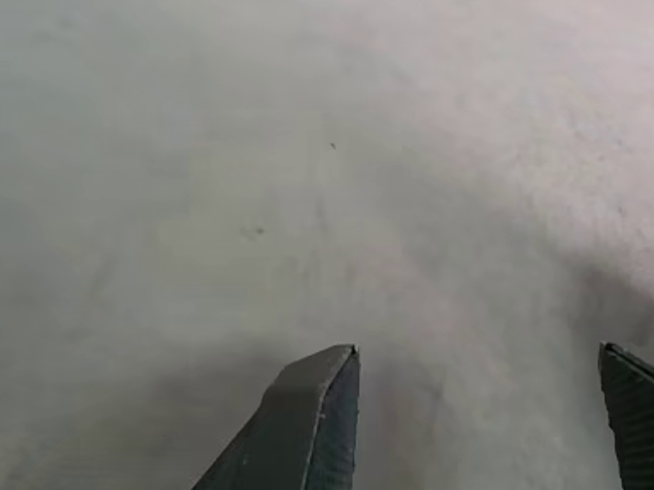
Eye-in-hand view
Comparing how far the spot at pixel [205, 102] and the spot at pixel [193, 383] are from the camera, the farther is the spot at pixel [205, 102].
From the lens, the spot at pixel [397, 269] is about 138 millimeters away.
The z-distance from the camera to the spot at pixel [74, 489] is 90 millimeters.
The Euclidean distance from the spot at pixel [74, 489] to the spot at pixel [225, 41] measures 103 millimeters.
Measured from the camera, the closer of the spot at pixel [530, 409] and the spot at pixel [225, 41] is the spot at pixel [530, 409].
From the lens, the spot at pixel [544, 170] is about 188 millimeters away.
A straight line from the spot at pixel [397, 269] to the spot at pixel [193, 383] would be 51 millimeters long.
